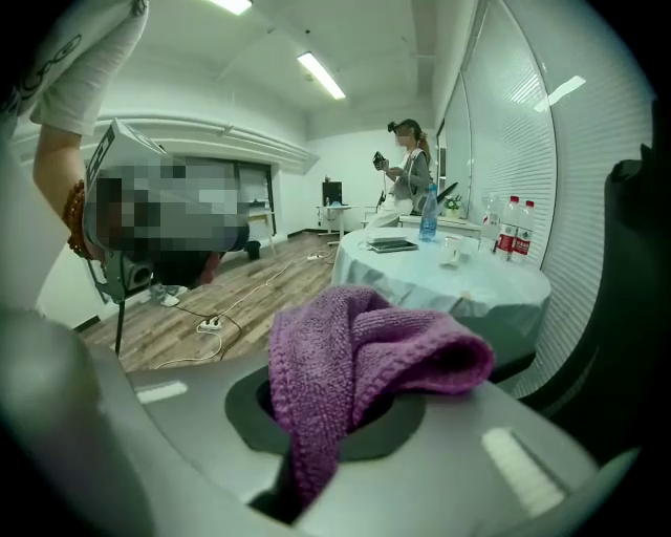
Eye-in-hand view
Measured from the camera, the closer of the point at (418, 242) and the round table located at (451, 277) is the round table located at (451, 277).
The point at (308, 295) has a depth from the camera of 5 feet.
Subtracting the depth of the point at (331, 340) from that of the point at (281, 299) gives 5 feet.
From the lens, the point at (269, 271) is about 7 feet away.
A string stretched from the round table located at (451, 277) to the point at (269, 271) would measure 7 feet.
